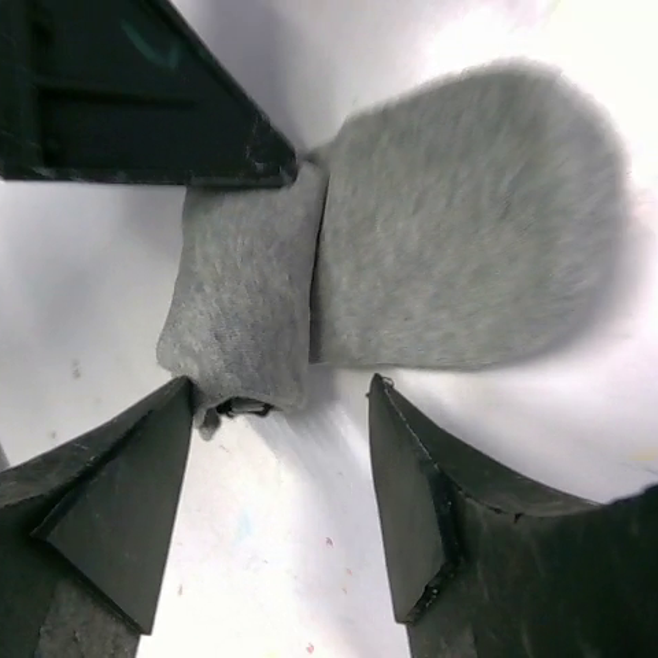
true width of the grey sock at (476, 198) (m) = 0.086
